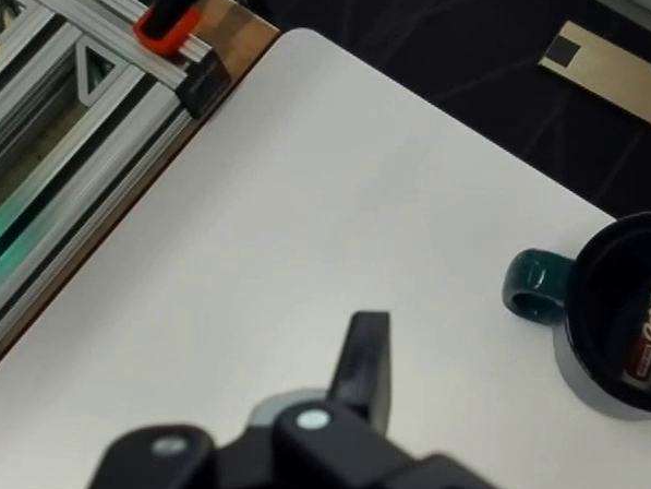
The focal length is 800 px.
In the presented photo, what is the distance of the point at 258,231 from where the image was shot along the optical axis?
522 mm

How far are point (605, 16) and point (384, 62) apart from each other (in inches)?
15.79

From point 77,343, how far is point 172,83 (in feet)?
0.557

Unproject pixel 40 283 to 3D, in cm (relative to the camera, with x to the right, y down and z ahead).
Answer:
(-17.0, 2.4, 52.0)

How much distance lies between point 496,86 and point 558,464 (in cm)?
99.7

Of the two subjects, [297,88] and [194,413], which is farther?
[297,88]

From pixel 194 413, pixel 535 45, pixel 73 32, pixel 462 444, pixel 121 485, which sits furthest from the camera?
pixel 535 45

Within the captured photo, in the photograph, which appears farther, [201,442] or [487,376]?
[487,376]

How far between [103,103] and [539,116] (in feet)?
3.128

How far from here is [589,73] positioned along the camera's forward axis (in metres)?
1.333

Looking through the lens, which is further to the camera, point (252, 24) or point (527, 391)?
point (252, 24)

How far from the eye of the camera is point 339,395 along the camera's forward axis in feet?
0.413

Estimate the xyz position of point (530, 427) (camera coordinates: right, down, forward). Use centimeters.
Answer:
(12.2, 10.9, 46.2)

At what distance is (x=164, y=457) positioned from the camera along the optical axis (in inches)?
4.25

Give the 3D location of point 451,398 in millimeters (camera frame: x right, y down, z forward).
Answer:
(76, 93, 474)

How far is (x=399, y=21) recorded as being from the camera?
1.416m

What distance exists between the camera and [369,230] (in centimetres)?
51.1

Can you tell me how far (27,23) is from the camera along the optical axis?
21.52 inches

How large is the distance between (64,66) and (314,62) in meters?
0.156

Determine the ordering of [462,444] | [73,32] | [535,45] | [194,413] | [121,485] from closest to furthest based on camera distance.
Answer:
[121,485] → [462,444] → [194,413] → [73,32] → [535,45]

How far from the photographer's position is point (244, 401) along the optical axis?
0.493 metres

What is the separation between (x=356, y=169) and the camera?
524mm

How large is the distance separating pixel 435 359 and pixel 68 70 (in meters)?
0.296
